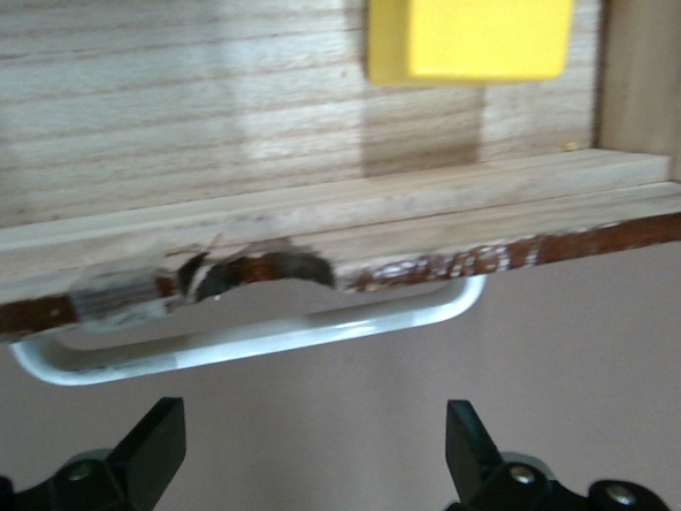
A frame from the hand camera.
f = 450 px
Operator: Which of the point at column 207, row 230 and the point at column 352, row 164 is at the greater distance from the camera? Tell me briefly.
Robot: The point at column 352, row 164 sits farther back.
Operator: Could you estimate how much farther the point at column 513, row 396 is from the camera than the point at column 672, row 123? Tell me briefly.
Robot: The gap is 20.6 centimetres.
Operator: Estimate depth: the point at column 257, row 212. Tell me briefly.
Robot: 14.2 centimetres or so.
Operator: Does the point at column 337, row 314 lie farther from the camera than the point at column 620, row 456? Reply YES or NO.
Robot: NO
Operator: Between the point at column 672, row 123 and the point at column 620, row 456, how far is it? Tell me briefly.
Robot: 35.9 centimetres
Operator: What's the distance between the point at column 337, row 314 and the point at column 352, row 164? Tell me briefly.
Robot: About 5.9 centimetres apart.
